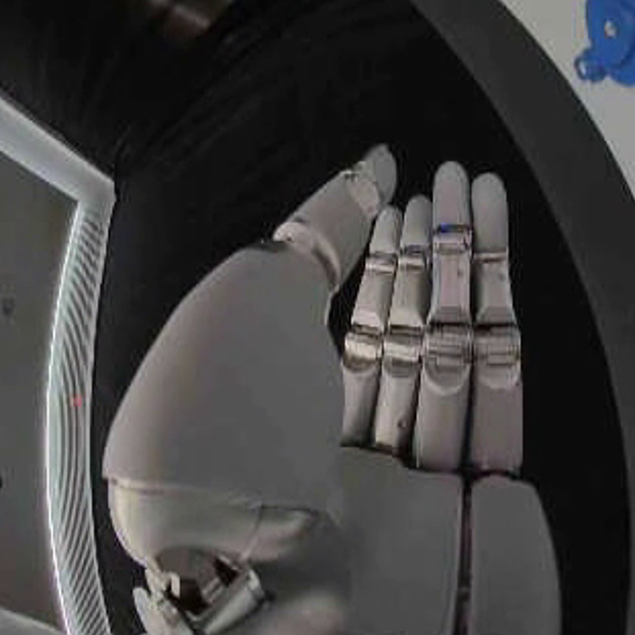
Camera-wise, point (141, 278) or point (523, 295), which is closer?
Point (523, 295)
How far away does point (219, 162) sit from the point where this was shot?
1036 mm
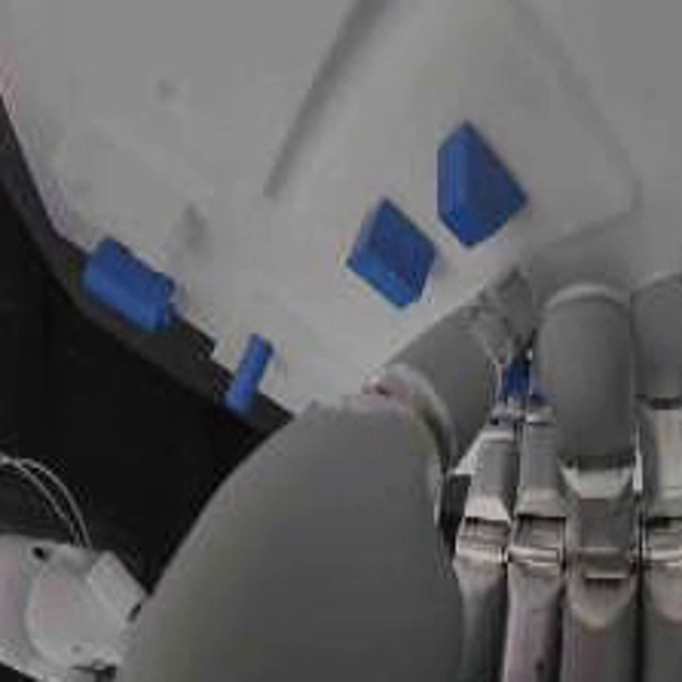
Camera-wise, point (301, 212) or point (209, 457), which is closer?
Point (301, 212)
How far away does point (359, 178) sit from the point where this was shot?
124 mm
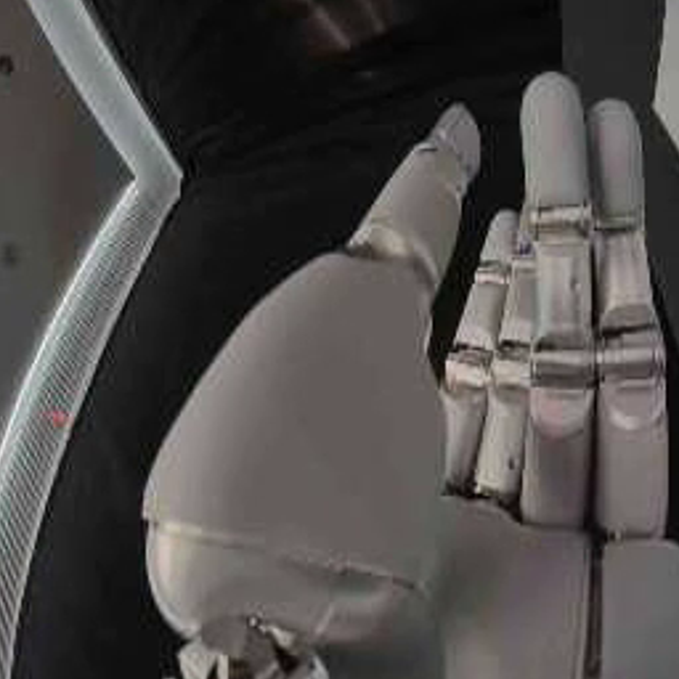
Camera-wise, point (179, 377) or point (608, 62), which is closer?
Point (608, 62)
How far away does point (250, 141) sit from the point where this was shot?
1610 mm
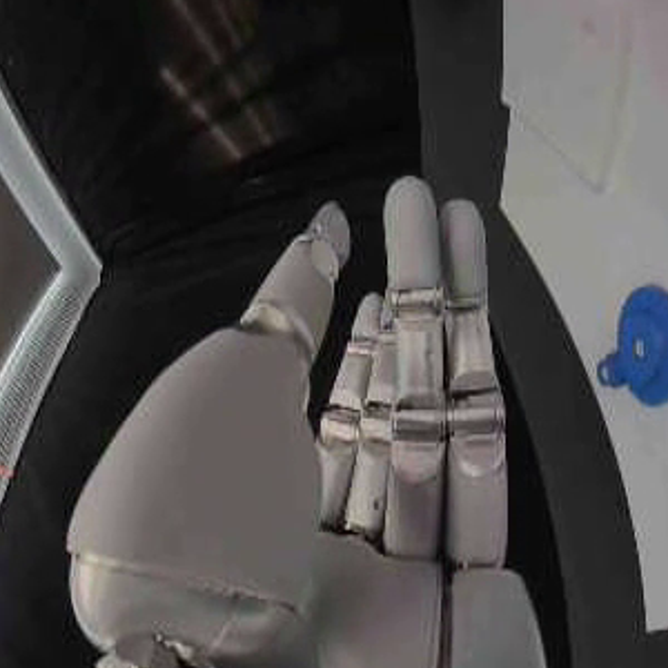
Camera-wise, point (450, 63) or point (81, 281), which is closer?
Point (450, 63)
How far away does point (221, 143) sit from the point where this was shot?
1156 mm
